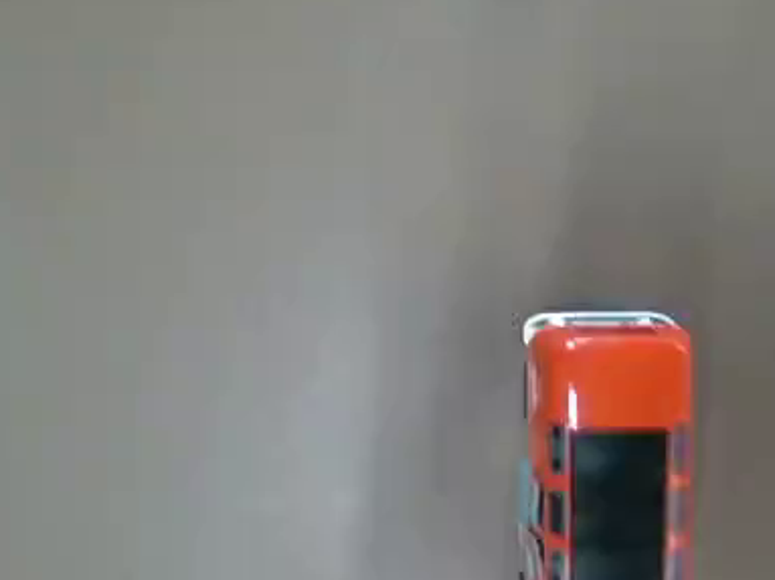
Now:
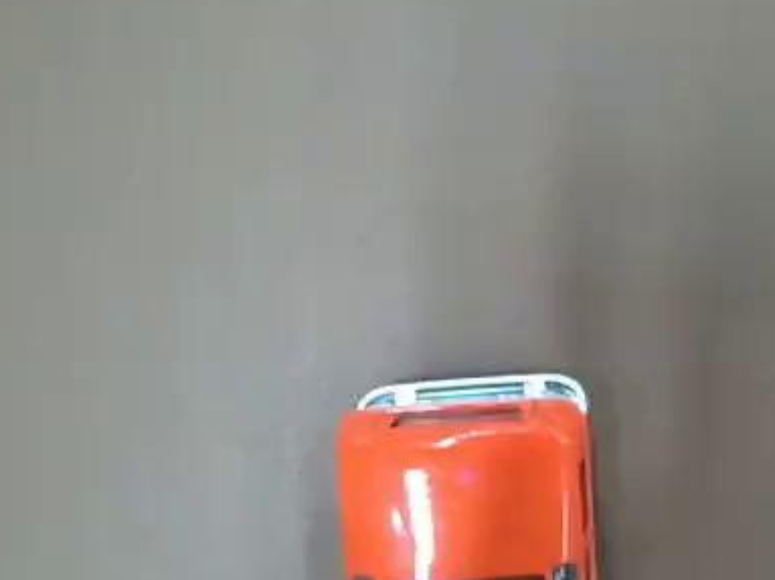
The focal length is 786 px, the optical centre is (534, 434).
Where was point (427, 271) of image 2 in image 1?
[579, 233]
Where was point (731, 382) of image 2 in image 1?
[770, 325]
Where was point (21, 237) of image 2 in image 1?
[301, 184]
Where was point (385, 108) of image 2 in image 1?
[561, 120]
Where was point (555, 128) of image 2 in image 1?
[672, 145]
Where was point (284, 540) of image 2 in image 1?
[464, 408]
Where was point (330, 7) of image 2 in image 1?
[530, 48]
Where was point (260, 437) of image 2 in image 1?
[454, 336]
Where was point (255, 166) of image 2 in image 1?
[469, 151]
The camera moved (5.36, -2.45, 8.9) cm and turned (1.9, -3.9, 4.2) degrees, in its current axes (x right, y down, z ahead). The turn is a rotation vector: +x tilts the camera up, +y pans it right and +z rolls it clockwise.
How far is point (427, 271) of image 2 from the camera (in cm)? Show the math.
Same point in image 1: (579, 233)
Lens distortion: small
Corrected for the turn = (579, 233) rotated by (-1.9, 3.9, -4.2) degrees = (618, 255)
Parallax in x = 618 - 427 = 191 px
Pixels from centre = 618 - 534 = 84 px
Depth = (focal length * move right - pixels from centre * move ahead) / parallax = (786 * 5.36 - 84 * 8.9) / 191 = (4212.96 - 747.6) / 191 = 3465.36 / 191 = 18.1 cm
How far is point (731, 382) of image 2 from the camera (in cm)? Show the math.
Same point in image 1: (770, 325)
Lens distortion: small
Corrected for the turn = (770, 325) rotated by (-1.9, 3.9, -4.2) degrees = (820, 330)
Parallax in x = 820 - 731 = 89 px
Pixels from centre = 820 - 534 = 286 px
Depth = (focal length * move right - pixels from centre * move ahead) / parallax = (786 * 5.36 - 286 * 8.9) / 89 = (4212.96 - 2545.4) / 89 = 1667.56 / 89 = 18.7 cm
